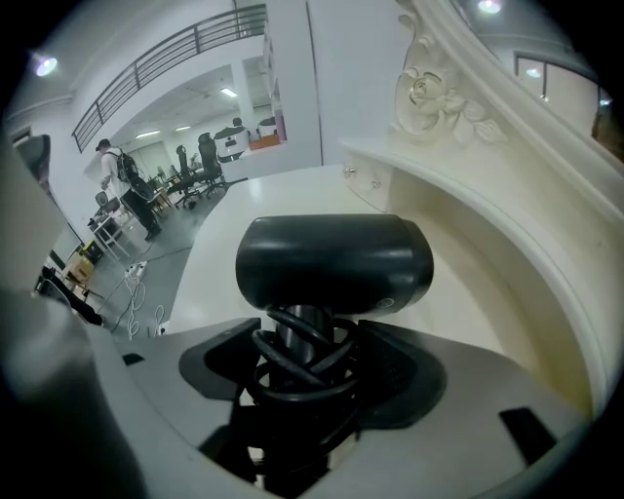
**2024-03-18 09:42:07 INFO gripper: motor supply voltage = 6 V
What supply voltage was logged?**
6 V

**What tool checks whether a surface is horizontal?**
A spirit level

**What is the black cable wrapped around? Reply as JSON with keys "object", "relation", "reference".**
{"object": "black cable", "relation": "wrapped around and under", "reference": "black cylindrical device"}

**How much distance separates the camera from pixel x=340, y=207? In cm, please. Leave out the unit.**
24.3

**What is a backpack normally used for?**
It is used for carrying belongings on your back.

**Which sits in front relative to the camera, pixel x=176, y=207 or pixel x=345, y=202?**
pixel x=345, y=202

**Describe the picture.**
A fisheye view shows a black cylindrical device with a coiled cable in front of a cream dressing table with carved decoration, with a person and office chairs in the room behind.

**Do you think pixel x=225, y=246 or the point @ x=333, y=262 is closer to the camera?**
point @ x=333, y=262

